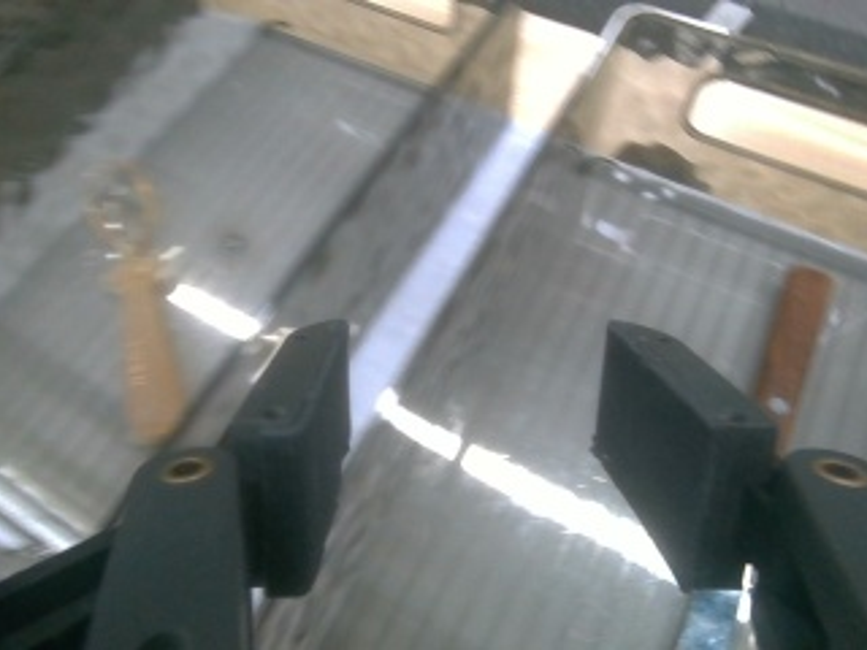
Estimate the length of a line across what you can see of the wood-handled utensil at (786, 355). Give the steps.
Real size ≈ 1.5 cm
Edges: (766, 350), (807, 362)
Size in pixels = √((807 − 766)² + (362 − 350)²) = 43 px
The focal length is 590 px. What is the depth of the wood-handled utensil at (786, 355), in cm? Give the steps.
Distance = focal length × real size / size in pixels = 590 × 1.5 / 43 = 20.6 cm
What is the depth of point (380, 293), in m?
0.234
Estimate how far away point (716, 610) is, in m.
0.190
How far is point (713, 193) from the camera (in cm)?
25.6
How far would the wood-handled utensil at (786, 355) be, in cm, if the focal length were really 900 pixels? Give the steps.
Distance = focal length × real size / size in pixels = 900 × 1.5 / 43 = 31.4 cm
